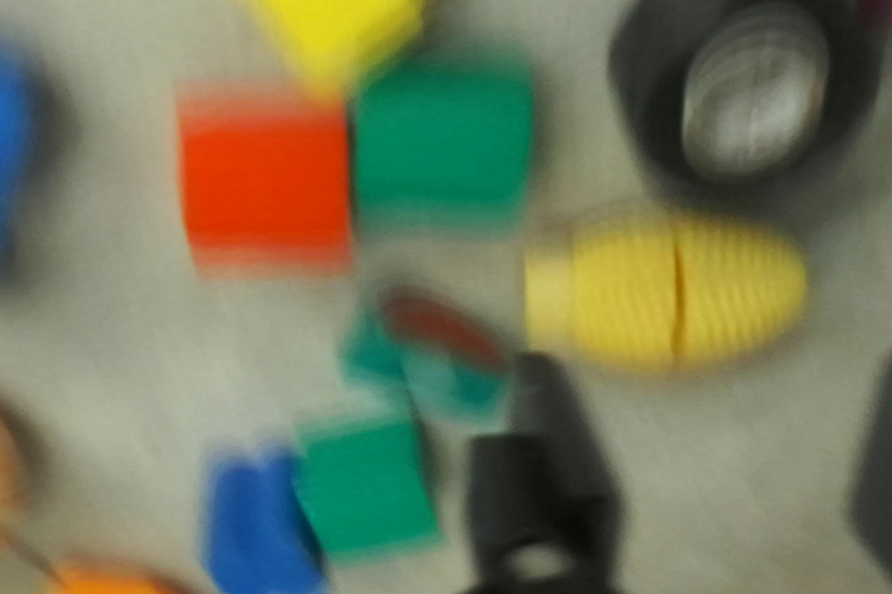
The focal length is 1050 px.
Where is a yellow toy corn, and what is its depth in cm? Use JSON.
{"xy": [711, 292], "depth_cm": 26.9}
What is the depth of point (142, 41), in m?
0.26
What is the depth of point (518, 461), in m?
0.14
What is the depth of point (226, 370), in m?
0.34
